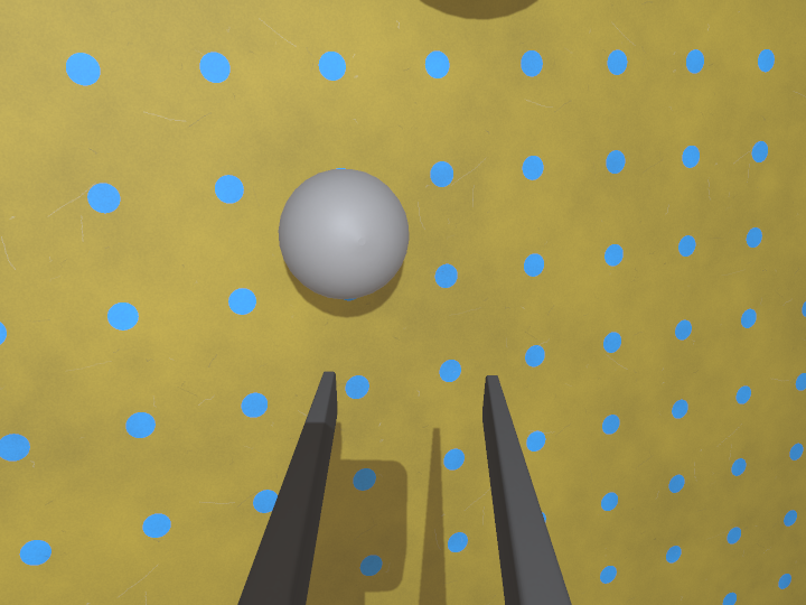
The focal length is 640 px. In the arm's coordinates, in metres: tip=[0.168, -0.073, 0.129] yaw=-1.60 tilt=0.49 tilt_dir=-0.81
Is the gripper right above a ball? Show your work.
Ball: at (344, 233)
Going straight down, the gripper lands at: (308, 295)
Error right in the image ≈ 0.003 m
Error up in the image ≈ 0.032 m
Image right, in the arm's axes = (cos(yaw), sin(yaw)) = (cos(-1.60), sin(-1.60)) = (-0.029, -1.000)
Image up, in the arm's axes = (-sin(yaw), cos(yaw)) = (1.000, -0.029)
Move = error right * image right + error up * image up = 0.003 * (-0.029, -1.000) + 0.032 * (1.000, -0.029) = (0.032, -0.004) m
Goal = tip + move = (0.168, -0.073) + (0.032, -0.004) = (0.200, -0.077) m
Distance to move = sqrt(0.032^2 + (-0.004)^2) = 0.032 m
Lined up (within 0.02 m)? 0.032 >= 0.02, so no
